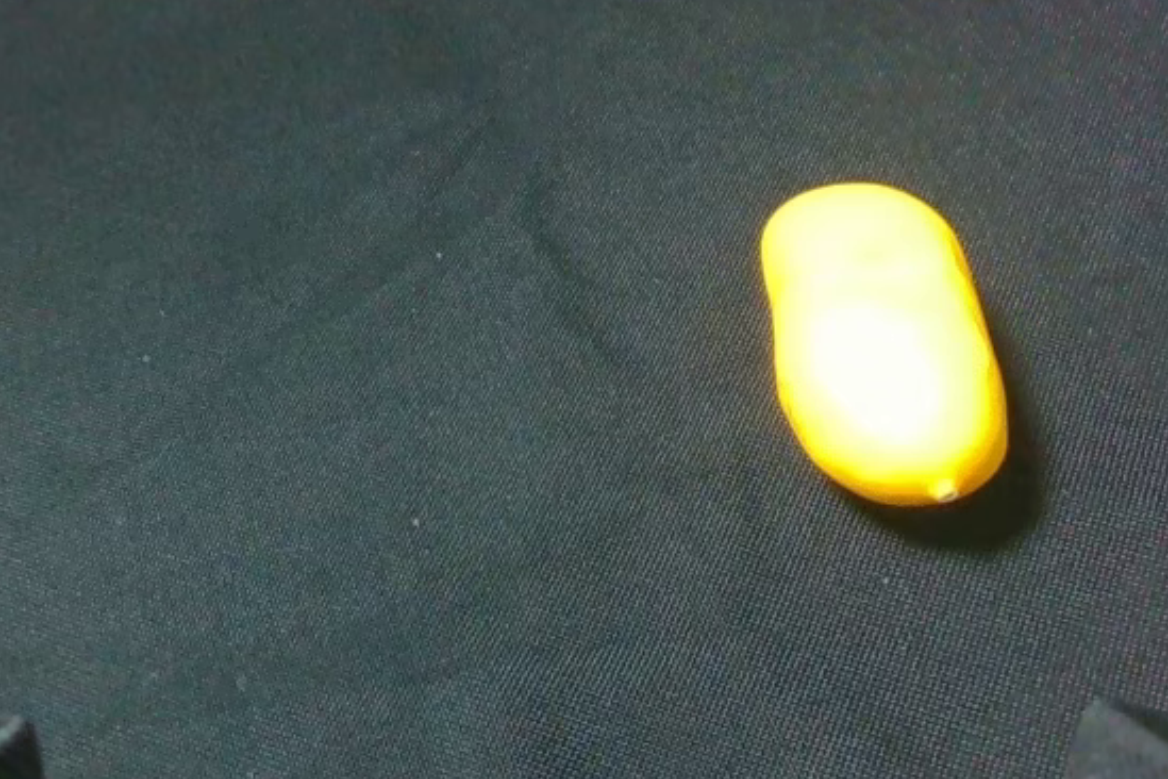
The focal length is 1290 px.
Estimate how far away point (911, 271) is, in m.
0.374
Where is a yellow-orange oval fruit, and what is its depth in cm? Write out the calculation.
Position in the image: (881, 341)
Edges: (775, 367), (985, 322)
Apparent span = √((985 − 775)² + (367 − 322)²) = 215 px
Real span ≈ 5.9 cm
Distance = focal length × real span ÷ apparent span = 1290 × 5.9 ÷ 215 = 35.4 cm
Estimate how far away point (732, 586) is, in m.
0.385
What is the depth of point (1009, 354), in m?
0.409
